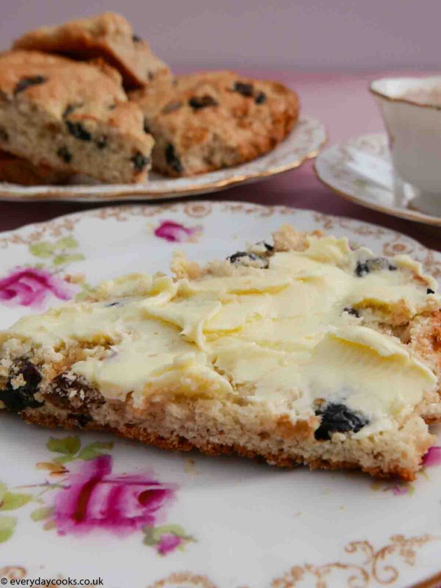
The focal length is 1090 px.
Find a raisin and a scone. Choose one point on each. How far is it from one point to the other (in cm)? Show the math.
Raisin: at (73, 395), depth ≈ 24.8 cm
Scone: at (214, 120), depth ≈ 42.0 cm
Gap in the image plane ≈ 9.5 cm
Depth gap = 42.0 − 24.8 = 17.2 cm
Straight-line distance = √(gap in the image plane² + depth gap²) = √(9.5² + 17.2²) = 19.6 cm
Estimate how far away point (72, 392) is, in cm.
24.8
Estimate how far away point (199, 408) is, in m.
0.243
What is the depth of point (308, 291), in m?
0.270
